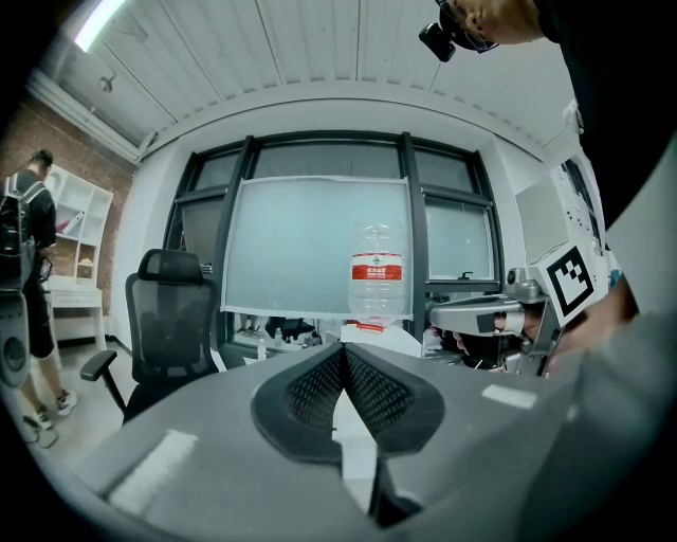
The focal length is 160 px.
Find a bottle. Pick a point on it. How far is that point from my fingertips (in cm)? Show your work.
Where the fingertips would meet: at (350, 340), depth ≈ 11.0 cm
Bottle: at (377, 292), depth ≈ 56.9 cm
Forward = object depth - fingertip depth = 56.9 - 11.0 = 45.9 cm
Right of the fingertips ≈ 12.8 cm
Down from the fingertips ≈ 4.0 cm
Total distance = √(forward² + right² + down²) = √(45.9² + 12.8² + 4.0²) = 47.8 cm
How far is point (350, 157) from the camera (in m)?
1.40
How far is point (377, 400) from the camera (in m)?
0.07
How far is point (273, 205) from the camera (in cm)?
128.9
